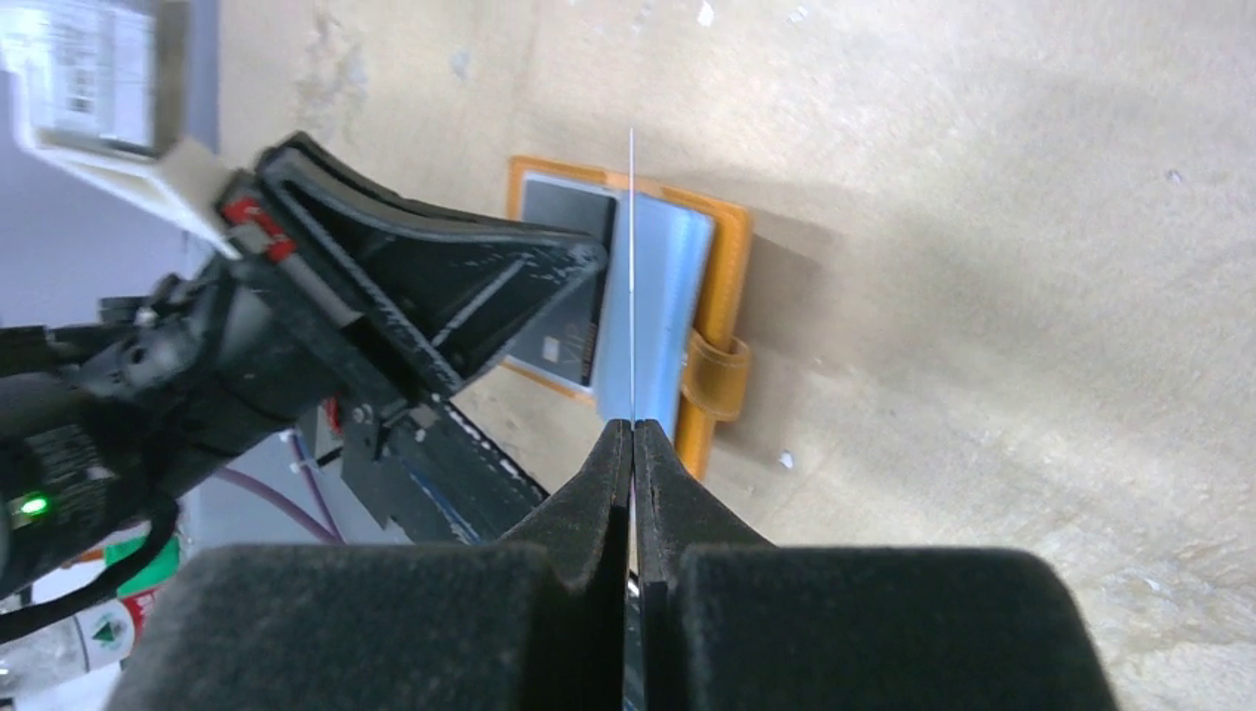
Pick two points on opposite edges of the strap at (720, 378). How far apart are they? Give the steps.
Physical span ≈ 2.1 cm
Edge pixels: (683, 372), (747, 383)
Span in the image = √((747 − 683)² + (383 − 372)²) = 65 px
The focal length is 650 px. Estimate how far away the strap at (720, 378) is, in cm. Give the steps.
Depth = focal length × physical span / span in the image = 650 × 2.1 / 65 = 21.0 cm
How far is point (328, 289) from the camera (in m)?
0.205
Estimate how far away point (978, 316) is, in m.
0.188
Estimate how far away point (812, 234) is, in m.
0.217
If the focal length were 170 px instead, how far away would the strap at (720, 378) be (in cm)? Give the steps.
Depth = focal length × physical span / span in the image = 170 × 2.1 / 65 = 5.5 cm
